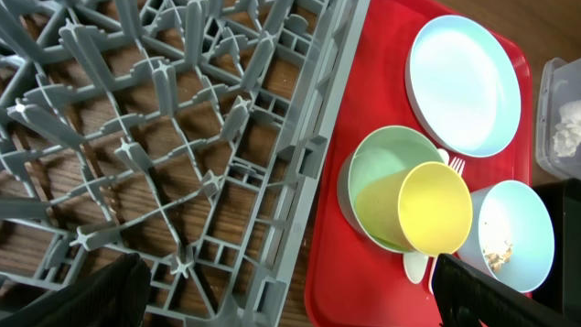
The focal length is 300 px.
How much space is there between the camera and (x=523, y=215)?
34.9 cm

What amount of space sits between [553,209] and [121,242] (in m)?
0.489

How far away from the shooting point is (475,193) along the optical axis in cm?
34.0

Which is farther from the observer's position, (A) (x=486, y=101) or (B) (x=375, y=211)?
(A) (x=486, y=101)

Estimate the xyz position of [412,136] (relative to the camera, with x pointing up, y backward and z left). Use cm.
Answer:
(2.6, -29.5, -12.1)

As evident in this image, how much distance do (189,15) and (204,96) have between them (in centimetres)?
6.7

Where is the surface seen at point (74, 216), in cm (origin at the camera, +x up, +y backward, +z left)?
(-4.1, -22.8, 16.7)

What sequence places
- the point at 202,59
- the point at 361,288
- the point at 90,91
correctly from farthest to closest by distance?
the point at 361,288
the point at 202,59
the point at 90,91

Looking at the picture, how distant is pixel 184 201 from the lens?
0.775 ft

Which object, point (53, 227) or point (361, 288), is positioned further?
point (361, 288)

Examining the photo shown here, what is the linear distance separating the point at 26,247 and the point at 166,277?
101 millimetres

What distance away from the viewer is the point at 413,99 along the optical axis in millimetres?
344

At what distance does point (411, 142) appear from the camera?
0.300 meters

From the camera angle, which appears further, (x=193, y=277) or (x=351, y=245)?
(x=351, y=245)

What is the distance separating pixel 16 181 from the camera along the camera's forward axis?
0.721 ft

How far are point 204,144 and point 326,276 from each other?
0.553 feet

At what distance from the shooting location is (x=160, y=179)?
25.2 cm

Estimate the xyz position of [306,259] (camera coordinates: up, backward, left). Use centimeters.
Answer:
(-9.2, -28.3, -1.6)

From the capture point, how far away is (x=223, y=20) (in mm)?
276

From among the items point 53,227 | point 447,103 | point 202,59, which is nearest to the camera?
point 53,227

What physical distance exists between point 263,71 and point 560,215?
15.87 inches

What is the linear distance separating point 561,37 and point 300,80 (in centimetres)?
49.9

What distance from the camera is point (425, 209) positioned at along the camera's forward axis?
0.278 m
